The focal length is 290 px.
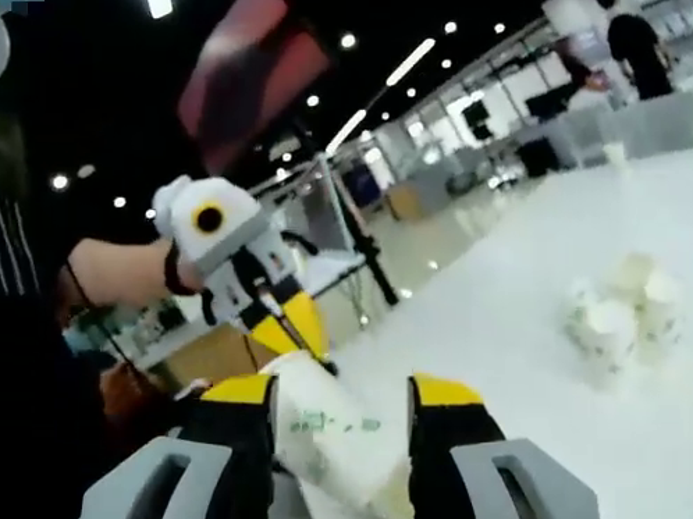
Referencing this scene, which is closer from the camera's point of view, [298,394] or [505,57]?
[298,394]

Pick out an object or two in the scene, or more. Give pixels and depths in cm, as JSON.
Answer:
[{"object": "table", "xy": [533, 395], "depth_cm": 26.2}]

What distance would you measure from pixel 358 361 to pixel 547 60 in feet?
18.190

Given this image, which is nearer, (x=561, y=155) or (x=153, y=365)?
(x=153, y=365)

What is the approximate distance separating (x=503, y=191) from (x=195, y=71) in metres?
4.625

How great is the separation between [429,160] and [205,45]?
4.985 meters

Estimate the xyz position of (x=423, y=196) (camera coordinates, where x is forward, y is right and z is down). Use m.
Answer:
(4.802, 1.310, -1.050)

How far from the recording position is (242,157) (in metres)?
0.745

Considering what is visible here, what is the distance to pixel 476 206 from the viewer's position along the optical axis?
4205mm

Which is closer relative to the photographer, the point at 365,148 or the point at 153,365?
the point at 153,365

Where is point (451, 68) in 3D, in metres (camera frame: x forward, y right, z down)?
(4.599, 2.069, -3.667)

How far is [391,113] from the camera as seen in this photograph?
541.2 centimetres

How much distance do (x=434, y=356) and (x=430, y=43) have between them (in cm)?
465.0

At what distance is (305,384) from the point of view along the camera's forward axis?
13.5 centimetres

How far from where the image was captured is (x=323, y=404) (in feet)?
0.412

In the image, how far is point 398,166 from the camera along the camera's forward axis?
17.368 ft

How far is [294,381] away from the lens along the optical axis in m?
0.136

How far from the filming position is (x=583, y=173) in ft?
2.511
